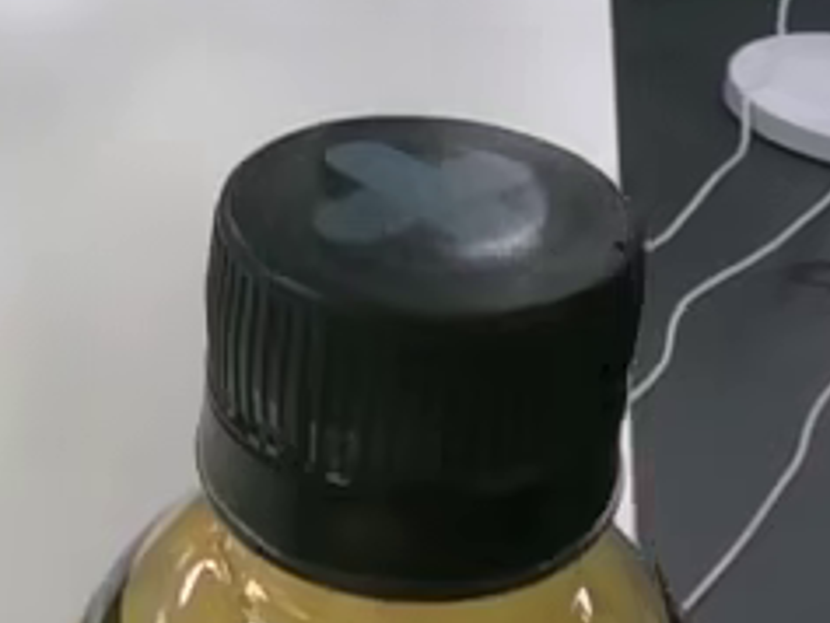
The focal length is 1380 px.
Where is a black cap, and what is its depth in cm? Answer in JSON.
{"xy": [390, 355], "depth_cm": 8.6}
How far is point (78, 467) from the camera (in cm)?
39.1
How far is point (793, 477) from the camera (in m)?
1.573
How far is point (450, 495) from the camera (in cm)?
9.1
